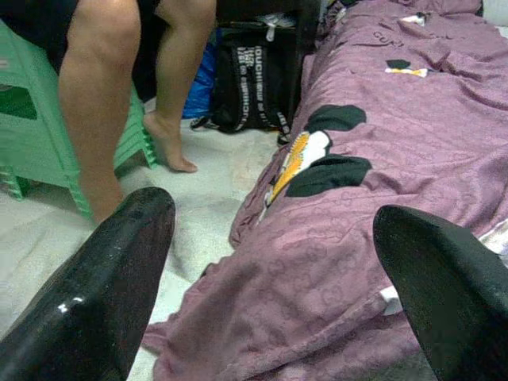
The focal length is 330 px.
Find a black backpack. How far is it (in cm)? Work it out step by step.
Position in the image: (252, 87)
Endpoints: (240, 130), (258, 33)
Span in pixels = √((258 - 240)² + (130 - 33)²) = 99 px
Physical span ≈ 35.3 cm
Depth = focal length × physical span / span in pixels = 330 × 35.3 / 99 = 117.7 cm
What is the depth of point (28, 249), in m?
0.82
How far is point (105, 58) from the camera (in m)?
0.55
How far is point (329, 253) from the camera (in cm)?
23.6
